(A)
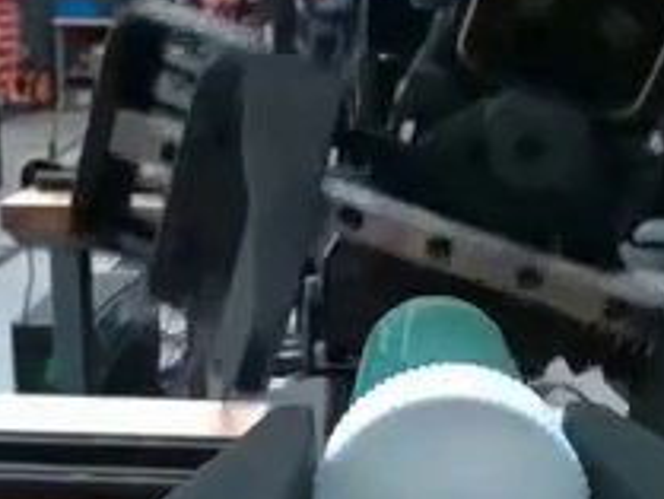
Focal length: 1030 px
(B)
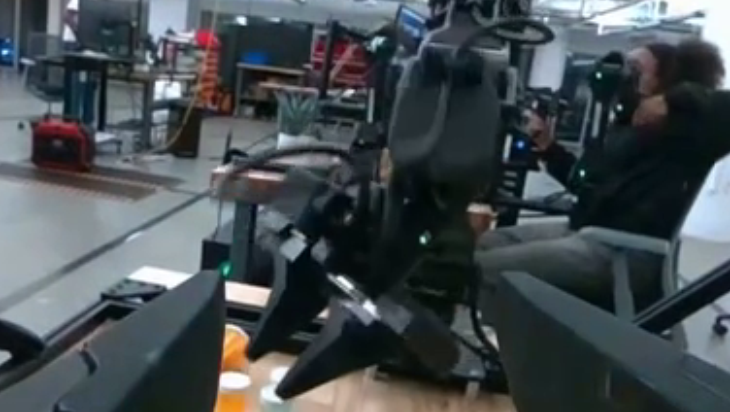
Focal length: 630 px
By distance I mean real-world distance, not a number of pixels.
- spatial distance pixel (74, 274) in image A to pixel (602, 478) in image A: 67.0 inches
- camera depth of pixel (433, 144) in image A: 8.7 inches
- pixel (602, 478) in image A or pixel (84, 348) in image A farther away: pixel (84, 348) in image A
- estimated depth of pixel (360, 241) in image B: 15.8 inches
